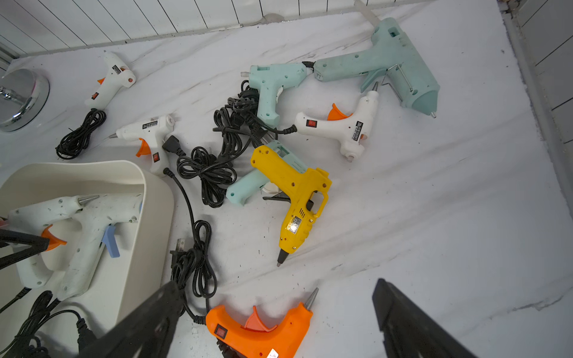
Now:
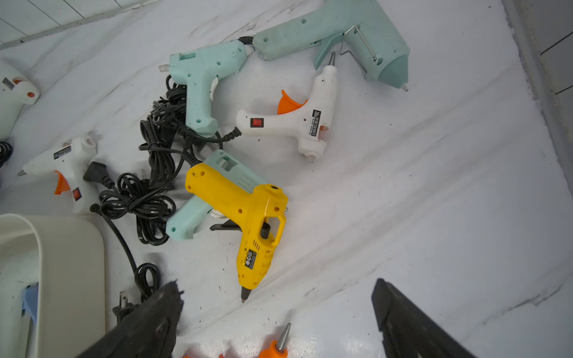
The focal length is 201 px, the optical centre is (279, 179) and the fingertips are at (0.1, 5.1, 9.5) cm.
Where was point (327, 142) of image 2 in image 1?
[365, 148]
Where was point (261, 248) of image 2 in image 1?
[305, 216]
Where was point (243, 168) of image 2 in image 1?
[294, 157]
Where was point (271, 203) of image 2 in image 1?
[321, 179]
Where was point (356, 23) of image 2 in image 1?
[399, 62]
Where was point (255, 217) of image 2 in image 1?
[305, 190]
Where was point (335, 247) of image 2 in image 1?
[362, 233]
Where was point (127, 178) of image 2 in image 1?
[199, 151]
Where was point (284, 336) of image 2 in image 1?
[311, 299]
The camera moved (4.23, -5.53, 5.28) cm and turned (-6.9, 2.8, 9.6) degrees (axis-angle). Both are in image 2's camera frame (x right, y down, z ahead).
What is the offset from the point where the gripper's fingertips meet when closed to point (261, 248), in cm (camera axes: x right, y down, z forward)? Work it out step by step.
Same point in image 1: (305, 216)
Lens distortion: small
Without the rotation = (305, 216) rotated by (6.9, -2.8, -9.6) degrees = (299, 187)
Parallax in y = 187 − 248 = -61 px
Pixels from centre = 187 − 179 = 8 px
Depth = (focal length × move down − pixels from centre × move ahead) ÷ parallax = (201 × (-5.53) − 8 × 5.28) ÷ (-61) = (-1111.53 − 42.24) ÷ (-61) = -1153.77 ÷ (-61) = 18.9 cm
Right of the camera ≈ -1.7 cm
Down from the camera ≈ 6.1 cm
From the fingertips = (right, down, depth) − fingertips = (-1.7, 6.1, 18.9) − (0.1, 5.1, 9.5) = (-1.8, 1.0, 9.4) cm
Between the fingers? no
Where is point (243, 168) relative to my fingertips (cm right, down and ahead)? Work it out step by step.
Same point in image 1: (294, 157)
Lens distortion: small
Without the rotation = (294, 157) rotated by (6.9, -2.8, -9.6) degrees = (278, 131)
Parallax in y = 131 − 168 = -37 px
Pixels from centre = 131 − 179 = -48 px
Depth = (focal length × move down − pixels from centre × move ahead) ÷ parallax = (201 × (-5.53) − (-48) × 5.28) ÷ (-37) = (-1111.53 − (-253.44)) ÷ (-37) = -858.09 ÷ (-37) = 23.2 cm
Right of the camera ≈ -4.2 cm
Down from the camera ≈ -1.1 cm
From the fingertips = (right, down, depth) − fingertips = (-4.2, -1.1, 23.2) − (0.1, 5.1, 9.5) = (-4.3, -6.2, 13.7) cm
Between the fingers? no
